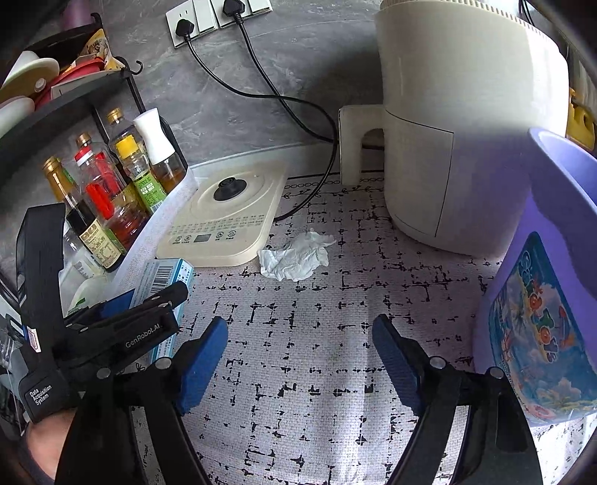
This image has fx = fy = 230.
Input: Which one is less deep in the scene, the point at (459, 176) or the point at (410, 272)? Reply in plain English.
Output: Looks like the point at (459, 176).
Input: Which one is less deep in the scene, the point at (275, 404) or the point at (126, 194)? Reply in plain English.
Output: Looks like the point at (275, 404).
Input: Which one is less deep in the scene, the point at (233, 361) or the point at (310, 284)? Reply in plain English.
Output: Looks like the point at (233, 361).
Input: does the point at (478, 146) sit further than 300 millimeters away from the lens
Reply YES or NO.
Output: NO.
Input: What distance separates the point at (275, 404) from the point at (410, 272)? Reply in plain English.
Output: Close to 177 millimeters.
